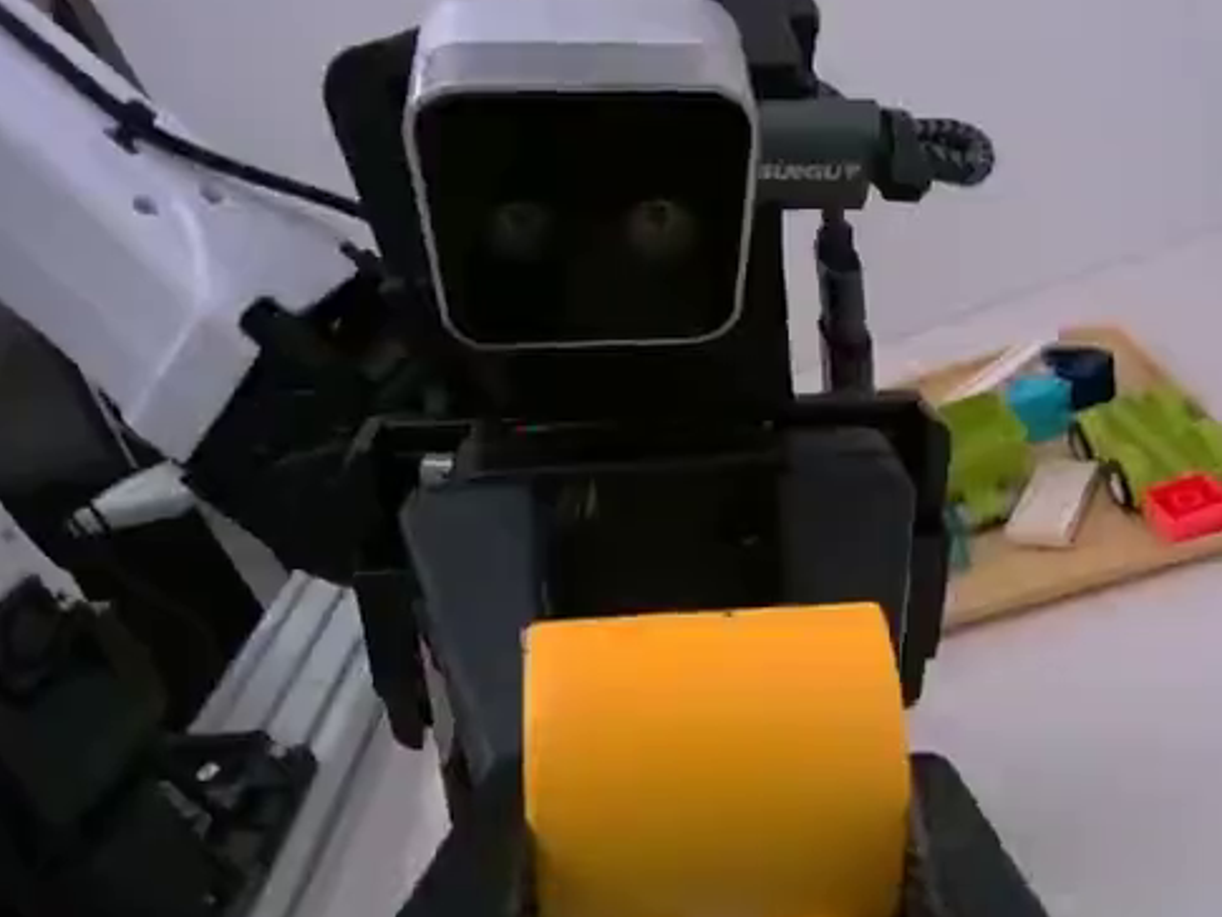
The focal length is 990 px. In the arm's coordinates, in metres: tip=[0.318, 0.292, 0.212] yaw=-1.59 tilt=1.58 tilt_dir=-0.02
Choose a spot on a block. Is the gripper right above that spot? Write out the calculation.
Block: pixel (719, 772)
Going straight down, the gripper lands at: (728, 814)
Gap right in the image ≈ 0.004 m
Gap up in the image ≈ -0.010 m (measured parallel to the ground, though from here the point appears above the landing spot)
Image right, in the arm's axes = (cos(yaw), sin(yaw)) = (cos(-1.59), sin(-1.59)) = (-0.019, -1.000)
Image up, in the arm's axes = (-sin(yaw), cos(yaw)) = (1.000, -0.019)
Move = gap right × image right + gap up × image up = 0.004 × (-0.019, -1.000) + (-0.010) × (1.000, -0.019) = (-0.010, -0.004) m
Goal = tip + move = (0.318, 0.292) + (-0.010, -0.004) = (0.308, 0.288) m
Distance to move = √((-0.010)² + (-0.004)²) = 0.011 m
Lined up (within 0.02 m)? 0.011 < 0.02, so yes
